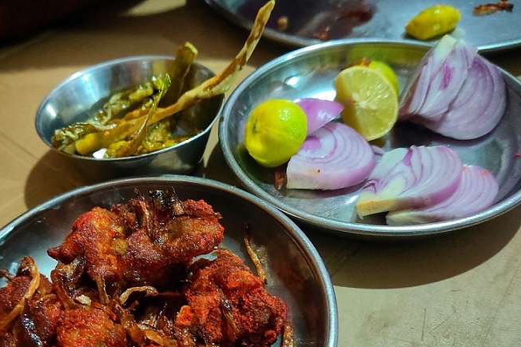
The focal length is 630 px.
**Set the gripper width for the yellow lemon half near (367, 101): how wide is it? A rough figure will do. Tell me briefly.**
Probably around 4 cm.

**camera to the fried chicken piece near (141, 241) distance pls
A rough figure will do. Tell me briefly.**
That's 27 cm.

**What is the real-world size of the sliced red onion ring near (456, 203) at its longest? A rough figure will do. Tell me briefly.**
Roughly 6 cm at its longest.

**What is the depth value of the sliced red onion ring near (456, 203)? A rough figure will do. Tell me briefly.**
The camera is 31 cm from the sliced red onion ring near (456, 203).

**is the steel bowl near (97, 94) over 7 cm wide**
yes

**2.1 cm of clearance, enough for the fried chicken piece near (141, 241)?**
no

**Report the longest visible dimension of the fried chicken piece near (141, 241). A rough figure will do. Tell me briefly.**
Roughly 7 cm at its longest.

